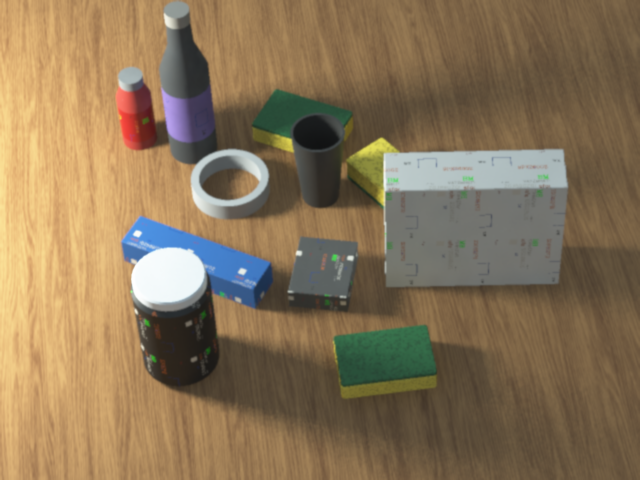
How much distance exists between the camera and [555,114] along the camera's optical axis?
227.3cm

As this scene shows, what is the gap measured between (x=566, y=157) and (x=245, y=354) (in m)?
0.49

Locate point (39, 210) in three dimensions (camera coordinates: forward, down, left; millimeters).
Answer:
(2196, -36, 346)

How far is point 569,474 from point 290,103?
0.63m

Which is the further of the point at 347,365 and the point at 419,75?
the point at 419,75

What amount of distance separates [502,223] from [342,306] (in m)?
0.21

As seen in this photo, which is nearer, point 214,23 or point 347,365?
point 347,365

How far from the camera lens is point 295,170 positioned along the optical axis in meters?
2.23

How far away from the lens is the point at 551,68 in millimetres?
2329

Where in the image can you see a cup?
[318, 157]

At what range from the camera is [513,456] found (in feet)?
6.34

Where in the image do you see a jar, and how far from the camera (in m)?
(175, 317), 1.911 m

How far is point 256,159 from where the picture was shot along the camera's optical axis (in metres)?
2.21

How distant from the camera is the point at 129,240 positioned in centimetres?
210.9

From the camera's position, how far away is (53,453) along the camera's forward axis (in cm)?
195.6

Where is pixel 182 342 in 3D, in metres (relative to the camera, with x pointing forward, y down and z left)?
(1.945, 0.112, 0.150)

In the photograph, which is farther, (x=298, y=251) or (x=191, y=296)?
(x=298, y=251)

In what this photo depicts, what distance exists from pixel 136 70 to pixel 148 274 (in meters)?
0.37

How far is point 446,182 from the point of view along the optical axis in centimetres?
197.5
